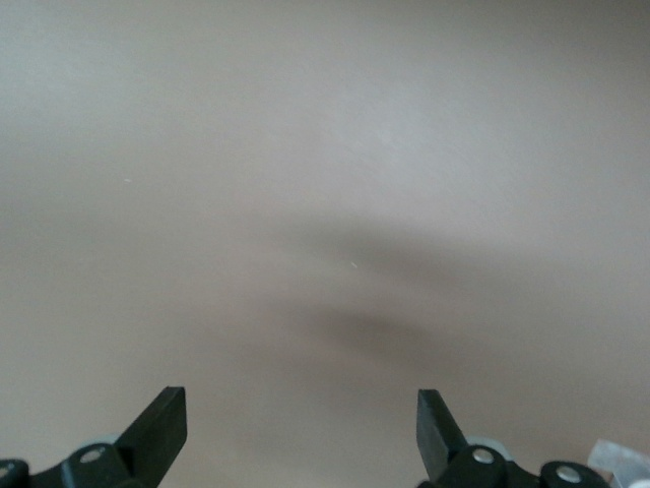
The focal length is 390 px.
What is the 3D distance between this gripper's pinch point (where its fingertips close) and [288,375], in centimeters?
29.1

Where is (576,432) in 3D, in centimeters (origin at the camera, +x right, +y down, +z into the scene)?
(25.3, 18.7, 39.7)

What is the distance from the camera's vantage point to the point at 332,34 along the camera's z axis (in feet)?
1.224

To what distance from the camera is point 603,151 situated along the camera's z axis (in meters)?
0.350

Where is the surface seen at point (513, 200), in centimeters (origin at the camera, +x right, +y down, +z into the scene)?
(17.5, -4.5, 37.0)

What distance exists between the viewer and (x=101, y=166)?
0.439m

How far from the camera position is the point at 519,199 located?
369 millimetres

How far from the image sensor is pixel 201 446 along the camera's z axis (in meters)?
0.478

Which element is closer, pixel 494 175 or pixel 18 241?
pixel 494 175

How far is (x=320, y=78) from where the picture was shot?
15.04 inches

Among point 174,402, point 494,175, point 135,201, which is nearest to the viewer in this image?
point 174,402

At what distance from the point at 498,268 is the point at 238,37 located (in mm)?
344

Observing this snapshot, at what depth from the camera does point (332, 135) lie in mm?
389

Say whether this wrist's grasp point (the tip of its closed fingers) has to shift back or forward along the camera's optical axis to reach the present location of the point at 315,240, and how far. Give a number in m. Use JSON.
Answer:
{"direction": "forward", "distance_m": 0.246}

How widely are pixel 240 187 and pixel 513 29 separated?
296 millimetres

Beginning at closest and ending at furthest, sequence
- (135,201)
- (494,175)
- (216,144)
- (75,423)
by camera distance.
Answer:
1. (494,175)
2. (216,144)
3. (135,201)
4. (75,423)

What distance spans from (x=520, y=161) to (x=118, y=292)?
0.458 m

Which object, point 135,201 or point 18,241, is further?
point 18,241

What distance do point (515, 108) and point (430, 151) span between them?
0.084m

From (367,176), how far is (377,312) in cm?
14.1

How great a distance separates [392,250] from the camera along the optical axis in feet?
1.307

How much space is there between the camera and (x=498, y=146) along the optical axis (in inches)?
14.35

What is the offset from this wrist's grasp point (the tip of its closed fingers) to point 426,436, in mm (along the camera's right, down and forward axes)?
(44, 3, -28)

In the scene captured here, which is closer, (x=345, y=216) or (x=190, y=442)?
(x=345, y=216)

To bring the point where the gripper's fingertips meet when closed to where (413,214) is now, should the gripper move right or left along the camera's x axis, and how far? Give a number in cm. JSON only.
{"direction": "right", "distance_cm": 9.5}

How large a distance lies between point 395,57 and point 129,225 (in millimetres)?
336

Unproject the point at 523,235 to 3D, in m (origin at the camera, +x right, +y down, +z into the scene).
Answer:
(0.186, -0.012, 0.374)
